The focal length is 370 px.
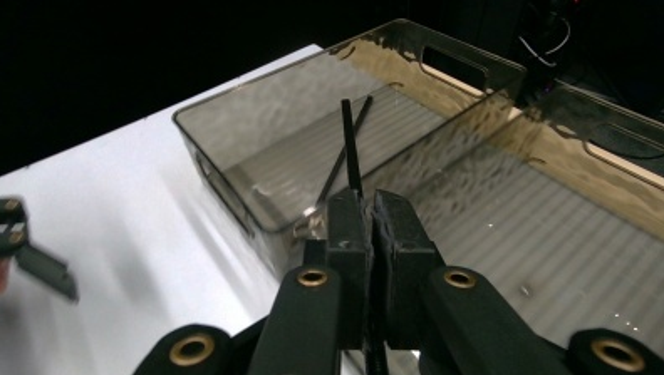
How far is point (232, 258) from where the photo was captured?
28.5 cm

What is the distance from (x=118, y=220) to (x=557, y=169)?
39.0 centimetres

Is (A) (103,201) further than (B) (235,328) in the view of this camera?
Yes

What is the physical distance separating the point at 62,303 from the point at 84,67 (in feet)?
1.301

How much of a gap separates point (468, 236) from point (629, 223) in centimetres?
12.6

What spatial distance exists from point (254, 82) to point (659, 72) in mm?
1546

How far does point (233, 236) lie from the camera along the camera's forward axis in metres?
0.299

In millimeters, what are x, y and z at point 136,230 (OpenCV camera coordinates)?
(-169, 37, 311)

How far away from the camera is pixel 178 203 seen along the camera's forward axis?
1.077ft

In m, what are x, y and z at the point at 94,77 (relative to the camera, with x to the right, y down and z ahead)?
(-0.353, -0.163, 0.535)

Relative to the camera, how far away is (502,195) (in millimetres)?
311

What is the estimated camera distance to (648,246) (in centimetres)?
26.7

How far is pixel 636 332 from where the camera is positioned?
0.742 feet

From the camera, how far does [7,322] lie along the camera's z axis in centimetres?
26.1

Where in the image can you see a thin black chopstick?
[349,138]

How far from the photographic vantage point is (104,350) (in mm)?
242

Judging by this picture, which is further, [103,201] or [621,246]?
[103,201]
